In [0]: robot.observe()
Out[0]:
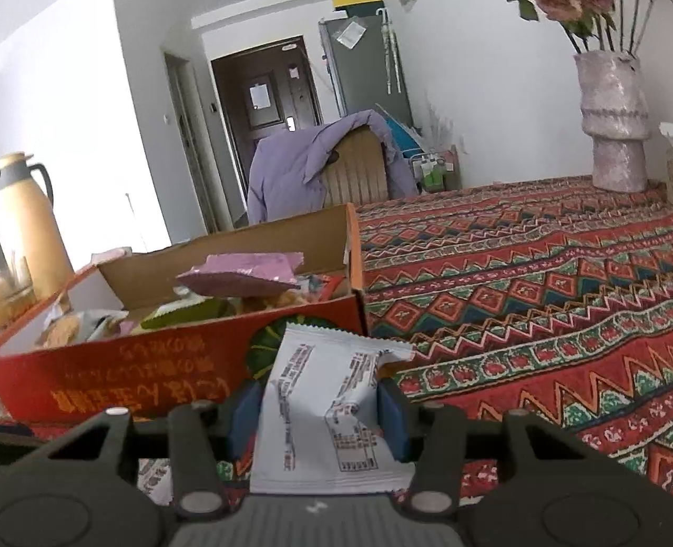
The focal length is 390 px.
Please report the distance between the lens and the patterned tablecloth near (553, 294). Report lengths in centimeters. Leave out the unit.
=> 28
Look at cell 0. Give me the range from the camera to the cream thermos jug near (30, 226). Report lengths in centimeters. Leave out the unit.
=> 59
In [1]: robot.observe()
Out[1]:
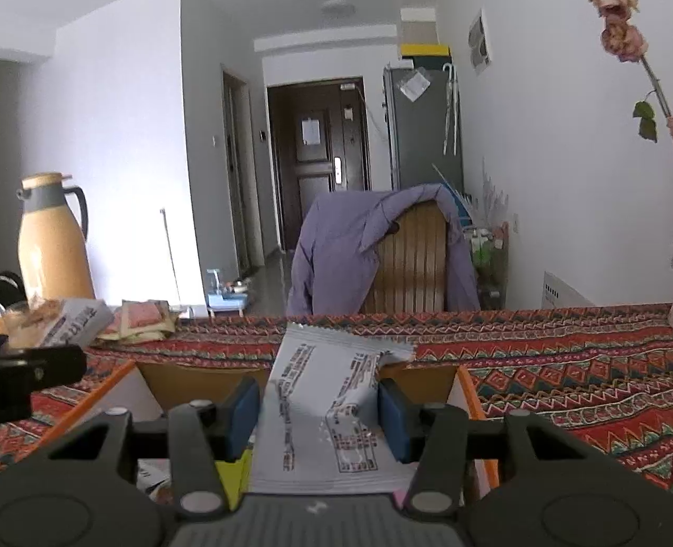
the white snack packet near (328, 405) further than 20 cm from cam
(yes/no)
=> no
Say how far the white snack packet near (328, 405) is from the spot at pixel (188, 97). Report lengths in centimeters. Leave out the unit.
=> 297
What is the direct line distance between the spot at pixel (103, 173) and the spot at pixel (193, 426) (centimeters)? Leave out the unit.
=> 319
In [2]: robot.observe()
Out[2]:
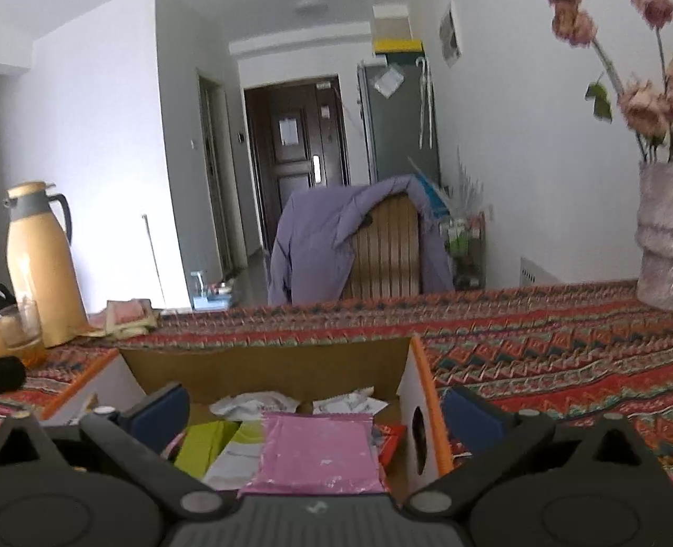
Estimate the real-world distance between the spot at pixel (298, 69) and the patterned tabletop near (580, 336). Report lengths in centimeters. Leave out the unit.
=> 467
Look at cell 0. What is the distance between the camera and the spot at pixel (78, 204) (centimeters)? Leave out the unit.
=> 259
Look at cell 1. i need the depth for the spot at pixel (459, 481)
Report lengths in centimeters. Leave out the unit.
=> 6
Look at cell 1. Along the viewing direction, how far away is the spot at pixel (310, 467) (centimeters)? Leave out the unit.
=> 11
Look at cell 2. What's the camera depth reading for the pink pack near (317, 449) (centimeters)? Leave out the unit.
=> 20
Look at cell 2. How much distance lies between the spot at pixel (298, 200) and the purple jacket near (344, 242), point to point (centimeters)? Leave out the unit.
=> 21
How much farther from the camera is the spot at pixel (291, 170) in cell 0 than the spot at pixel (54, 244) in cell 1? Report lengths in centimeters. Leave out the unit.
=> 68
